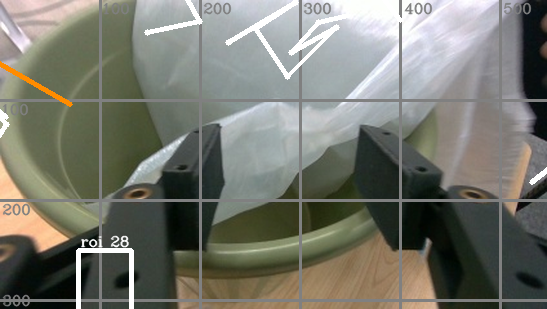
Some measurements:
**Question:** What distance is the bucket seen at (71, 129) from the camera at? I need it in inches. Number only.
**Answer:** 6.3

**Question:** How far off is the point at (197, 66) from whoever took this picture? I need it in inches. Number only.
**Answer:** 7.1

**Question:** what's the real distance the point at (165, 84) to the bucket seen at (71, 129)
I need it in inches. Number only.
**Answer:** 2.5

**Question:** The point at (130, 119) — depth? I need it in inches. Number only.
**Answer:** 8.5

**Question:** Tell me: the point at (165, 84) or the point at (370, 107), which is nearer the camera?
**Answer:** point at (370, 107)

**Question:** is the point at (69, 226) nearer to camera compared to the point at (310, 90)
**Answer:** yes

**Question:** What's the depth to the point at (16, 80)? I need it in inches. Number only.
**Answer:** 5.1

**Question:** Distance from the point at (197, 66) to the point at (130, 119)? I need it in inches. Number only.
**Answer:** 3.1

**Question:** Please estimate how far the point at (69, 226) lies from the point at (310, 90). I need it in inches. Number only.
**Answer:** 5.1

